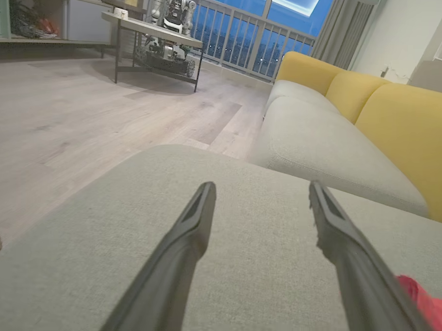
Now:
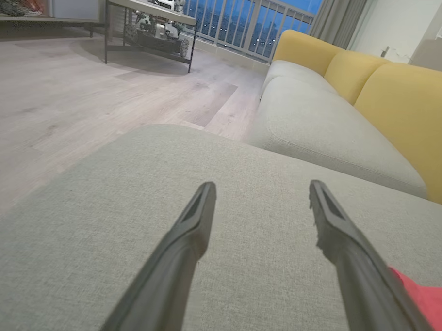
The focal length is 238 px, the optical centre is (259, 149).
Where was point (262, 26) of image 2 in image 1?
[265, 47]
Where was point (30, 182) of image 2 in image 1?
[41, 199]
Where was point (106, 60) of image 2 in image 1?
[116, 80]
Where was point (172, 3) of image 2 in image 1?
[180, 27]
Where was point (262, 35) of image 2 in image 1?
[265, 55]
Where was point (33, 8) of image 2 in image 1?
[49, 31]
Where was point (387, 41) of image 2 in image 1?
[386, 62]
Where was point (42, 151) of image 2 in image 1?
[53, 168]
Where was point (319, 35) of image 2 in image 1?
[321, 56]
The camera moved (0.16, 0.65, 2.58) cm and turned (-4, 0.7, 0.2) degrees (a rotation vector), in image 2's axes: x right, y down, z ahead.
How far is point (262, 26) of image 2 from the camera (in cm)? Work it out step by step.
In image 1: (265, 47)
Lens distortion: small
Without the rotation = (265, 47) rotated by (4, -0.7, -0.2) degrees = (262, 27)
Shift in y = 27 - 26 = 1 px, too small to triangulate
Depth by eye ≈ 325.6 cm
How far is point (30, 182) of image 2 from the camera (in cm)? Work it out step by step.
In image 1: (41, 199)
Lens distortion: too large to triangulate
Depth by eye ≈ 67.5 cm
